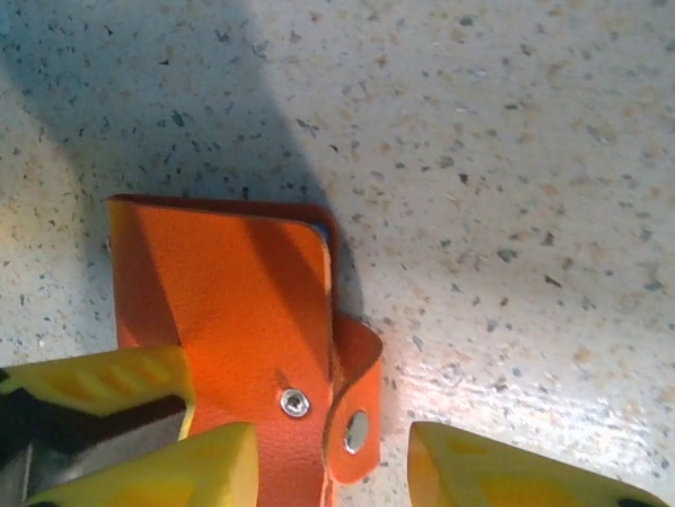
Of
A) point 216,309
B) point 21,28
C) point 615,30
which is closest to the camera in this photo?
point 615,30

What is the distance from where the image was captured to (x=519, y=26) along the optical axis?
0.114 metres

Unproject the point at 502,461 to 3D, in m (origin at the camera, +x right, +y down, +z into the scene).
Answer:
(0.024, 0.030, 0.073)

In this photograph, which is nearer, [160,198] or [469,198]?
[469,198]

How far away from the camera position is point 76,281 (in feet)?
0.570

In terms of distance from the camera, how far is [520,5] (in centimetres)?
11.3

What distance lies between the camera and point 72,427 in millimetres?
89

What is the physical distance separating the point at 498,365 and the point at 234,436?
7.6 centimetres

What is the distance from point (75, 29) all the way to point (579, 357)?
0.552 ft

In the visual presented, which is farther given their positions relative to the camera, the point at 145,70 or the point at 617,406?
the point at 145,70

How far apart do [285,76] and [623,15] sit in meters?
0.077

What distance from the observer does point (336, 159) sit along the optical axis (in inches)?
5.28

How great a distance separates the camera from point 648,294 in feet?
0.381

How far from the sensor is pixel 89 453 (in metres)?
0.087

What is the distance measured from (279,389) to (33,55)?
13.0cm

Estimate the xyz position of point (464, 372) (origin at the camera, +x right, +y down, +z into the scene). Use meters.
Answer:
(0.033, 0.031, 0.135)

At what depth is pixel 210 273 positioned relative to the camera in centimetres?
13.6

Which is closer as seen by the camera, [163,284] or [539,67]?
[539,67]

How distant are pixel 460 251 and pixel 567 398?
4.5 cm

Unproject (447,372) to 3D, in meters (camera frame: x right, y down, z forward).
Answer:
(0.029, 0.031, 0.136)

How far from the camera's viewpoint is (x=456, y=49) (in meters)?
0.119

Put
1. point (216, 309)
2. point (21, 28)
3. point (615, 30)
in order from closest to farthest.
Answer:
point (615, 30)
point (216, 309)
point (21, 28)

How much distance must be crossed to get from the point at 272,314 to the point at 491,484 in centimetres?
7.4
